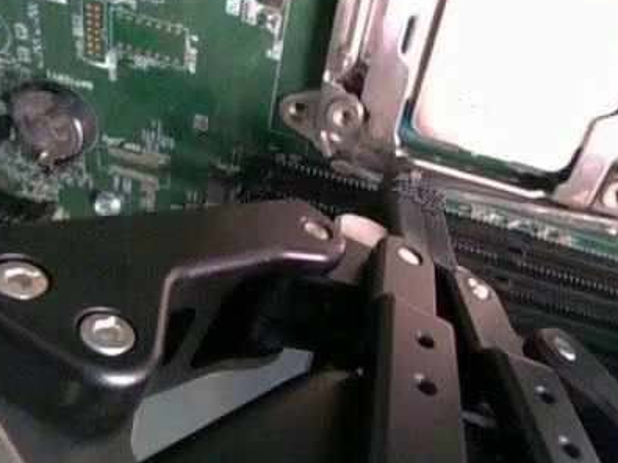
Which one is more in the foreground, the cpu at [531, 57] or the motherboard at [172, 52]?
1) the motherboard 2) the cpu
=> 2
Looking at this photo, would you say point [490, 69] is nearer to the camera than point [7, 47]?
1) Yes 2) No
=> 1
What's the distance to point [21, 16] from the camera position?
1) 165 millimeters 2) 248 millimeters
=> 1
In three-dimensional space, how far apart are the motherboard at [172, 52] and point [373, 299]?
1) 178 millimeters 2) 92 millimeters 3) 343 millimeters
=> 2
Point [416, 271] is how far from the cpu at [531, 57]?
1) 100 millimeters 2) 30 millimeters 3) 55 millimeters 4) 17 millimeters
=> 3
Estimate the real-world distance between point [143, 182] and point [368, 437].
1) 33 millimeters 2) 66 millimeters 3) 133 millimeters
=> 3
